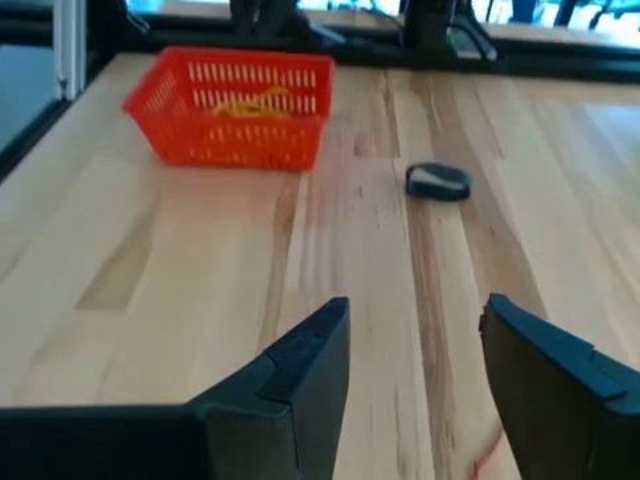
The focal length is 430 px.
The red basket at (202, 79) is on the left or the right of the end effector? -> left
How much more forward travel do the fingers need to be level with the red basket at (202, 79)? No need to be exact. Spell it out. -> thirteen inches
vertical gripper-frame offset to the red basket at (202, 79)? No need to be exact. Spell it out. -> up two inches
